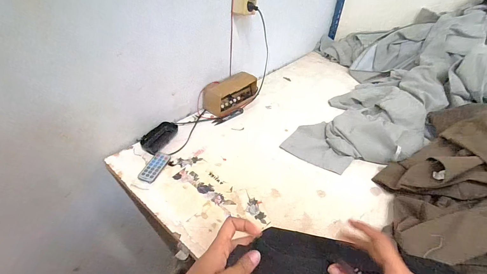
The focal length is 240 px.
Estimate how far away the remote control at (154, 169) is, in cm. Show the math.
Edge pixels: (164, 153), (143, 181)
True span parallel to the image plane ≈ 8.4 cm
Span in pixels = √((164 − 143)² + (181 − 153)²) = 35 px
Distance from the camera = focal length × true span / span in pixels = 240 × 8.4 / 35 = 57.6 cm
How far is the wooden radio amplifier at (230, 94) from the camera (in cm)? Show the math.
Edge pixels: (202, 106), (257, 84)
True span parallel to the image plane ≈ 19.2 cm
Span in pixels = √((257 − 202)² + (106 − 84)²) = 59 px
Distance from the camera = focal length × true span / span in pixels = 240 × 19.2 / 59 = 78.1 cm
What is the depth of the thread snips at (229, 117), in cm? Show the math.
Edge pixels: (211, 122), (243, 109)
True span parallel to the image plane ≈ 10.6 cm
Span in pixels = √((243 − 211)² + (122 − 109)²) = 35 px
Distance from the camera = focal length × true span / span in pixels = 240 × 10.6 / 35 = 72.7 cm
